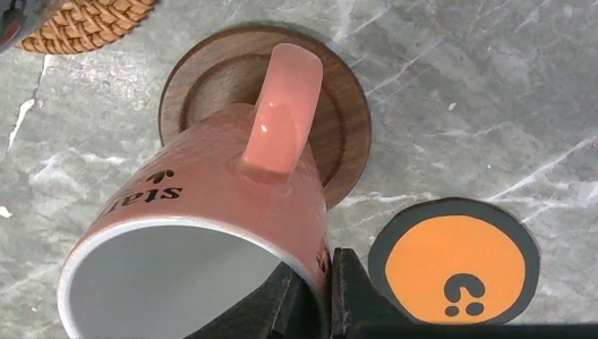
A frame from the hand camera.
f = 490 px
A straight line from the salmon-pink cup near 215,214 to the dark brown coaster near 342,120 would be 10.9 cm long.
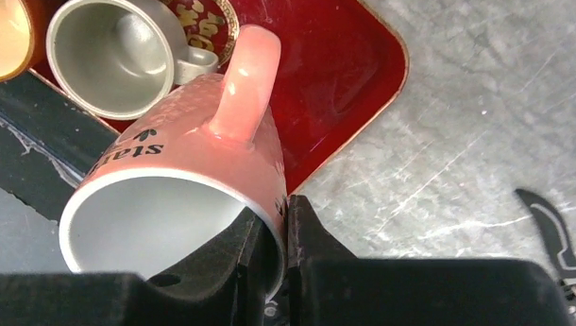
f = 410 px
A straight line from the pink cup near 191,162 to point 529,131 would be 25.6 cm long.
